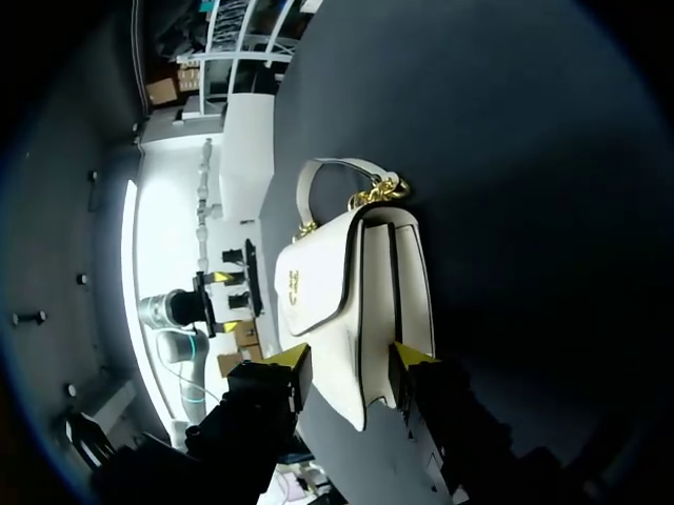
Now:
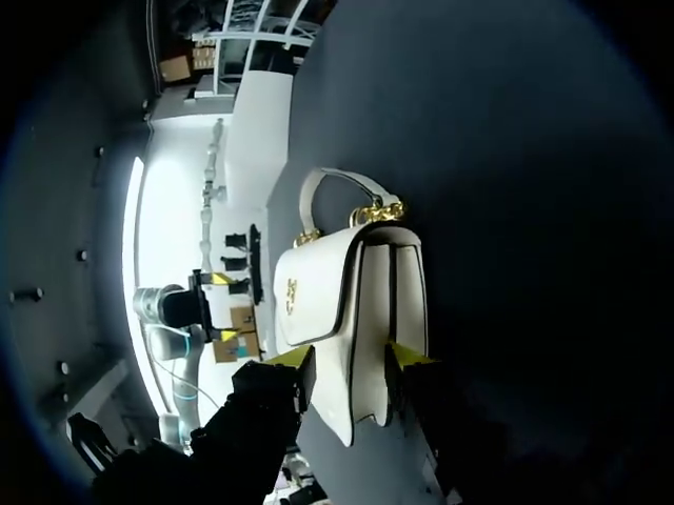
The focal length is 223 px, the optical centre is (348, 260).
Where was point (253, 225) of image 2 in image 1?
[247, 240]
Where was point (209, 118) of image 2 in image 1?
[197, 138]
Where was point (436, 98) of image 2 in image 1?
[367, 107]
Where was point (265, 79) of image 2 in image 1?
[249, 100]
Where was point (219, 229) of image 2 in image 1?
[216, 246]
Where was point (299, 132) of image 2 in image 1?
[282, 145]
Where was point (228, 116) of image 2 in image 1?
[216, 135]
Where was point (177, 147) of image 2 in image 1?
[169, 169]
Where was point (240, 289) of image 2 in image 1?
[240, 303]
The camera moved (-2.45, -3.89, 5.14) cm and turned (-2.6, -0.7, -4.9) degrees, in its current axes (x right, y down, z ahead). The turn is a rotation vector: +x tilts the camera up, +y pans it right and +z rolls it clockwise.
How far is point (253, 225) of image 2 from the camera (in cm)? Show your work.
Match in image 1: (247, 240)
Lens distortion: too large to triangulate
Depth by eye: about 177.5 cm
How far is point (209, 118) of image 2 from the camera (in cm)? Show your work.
Match in image 1: (197, 138)
Lens distortion: too large to triangulate
Depth by eye: about 226.7 cm
